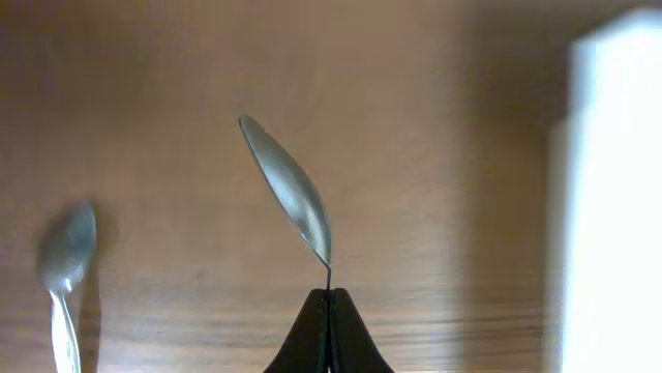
1. the depth at point <200, 203>?
1. 1430 mm 2. 361 mm 3. 182 mm 4. 719 mm
3
2. depth of point <437, 348>
1. 193 mm 2. 292 mm
1
3. What distance is point <56, 45> from the camera at?
1. 113 mm 2. 174 mm
2
